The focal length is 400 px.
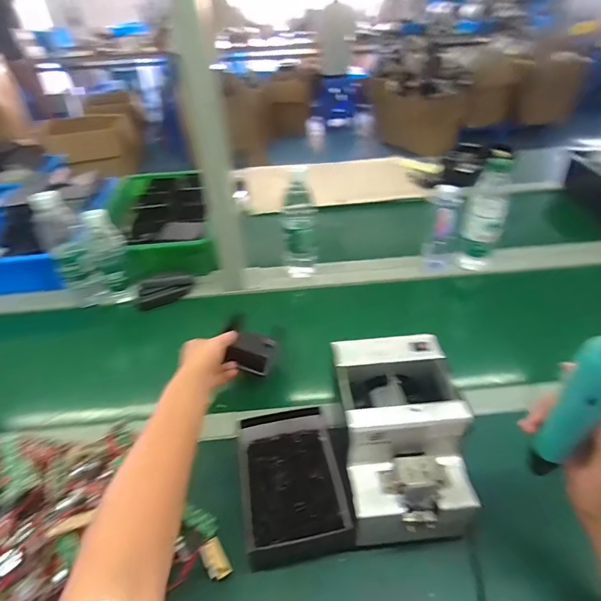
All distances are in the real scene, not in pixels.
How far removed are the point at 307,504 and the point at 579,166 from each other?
3.576 ft

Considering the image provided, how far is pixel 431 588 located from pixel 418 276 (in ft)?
2.05

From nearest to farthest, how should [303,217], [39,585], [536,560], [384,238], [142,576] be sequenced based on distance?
[142,576] < [39,585] < [536,560] < [303,217] < [384,238]

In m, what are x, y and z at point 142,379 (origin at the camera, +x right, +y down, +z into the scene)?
(-0.393, 0.196, 1.001)

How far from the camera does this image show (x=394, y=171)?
1382 mm

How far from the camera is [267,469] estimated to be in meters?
0.51

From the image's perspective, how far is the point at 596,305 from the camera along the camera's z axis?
801 mm

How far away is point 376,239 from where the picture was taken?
4.028ft

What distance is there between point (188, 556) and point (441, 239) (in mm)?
720

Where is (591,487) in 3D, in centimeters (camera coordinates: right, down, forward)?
(25.2, 16.2, 35.0)

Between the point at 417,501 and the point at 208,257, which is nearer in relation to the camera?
the point at 417,501

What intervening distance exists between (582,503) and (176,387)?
0.41 m

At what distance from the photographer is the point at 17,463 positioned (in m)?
0.45

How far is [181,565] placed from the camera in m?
0.43

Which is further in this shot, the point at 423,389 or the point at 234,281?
the point at 234,281

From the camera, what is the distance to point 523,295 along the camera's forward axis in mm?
897

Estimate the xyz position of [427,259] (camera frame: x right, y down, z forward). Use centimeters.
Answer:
(28.0, -9.0, 88.9)

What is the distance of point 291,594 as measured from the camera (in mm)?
423

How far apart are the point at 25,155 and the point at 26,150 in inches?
0.80

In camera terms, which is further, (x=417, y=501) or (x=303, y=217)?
(x=303, y=217)

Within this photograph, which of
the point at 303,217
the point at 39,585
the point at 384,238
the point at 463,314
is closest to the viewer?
the point at 39,585

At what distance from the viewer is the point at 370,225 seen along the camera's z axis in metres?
1.22

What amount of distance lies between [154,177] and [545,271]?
3.252 ft
